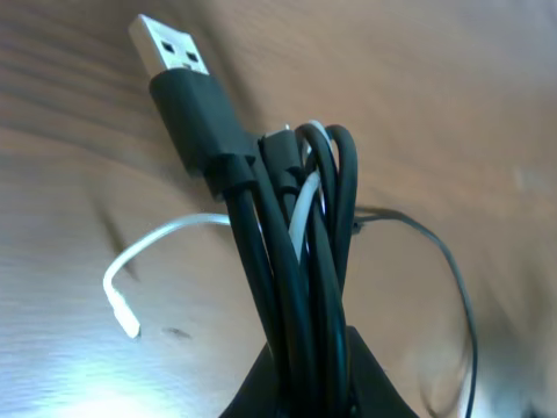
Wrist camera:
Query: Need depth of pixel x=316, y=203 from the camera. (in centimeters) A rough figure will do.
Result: Around 8 cm
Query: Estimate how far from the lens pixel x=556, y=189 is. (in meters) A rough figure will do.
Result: Around 0.45 m
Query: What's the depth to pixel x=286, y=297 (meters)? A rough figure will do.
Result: Around 0.07 m
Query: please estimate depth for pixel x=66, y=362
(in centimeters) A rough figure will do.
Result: Around 21 cm
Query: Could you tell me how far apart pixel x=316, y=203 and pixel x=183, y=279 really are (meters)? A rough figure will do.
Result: Around 0.17 m
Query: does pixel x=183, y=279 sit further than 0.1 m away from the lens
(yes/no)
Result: Yes
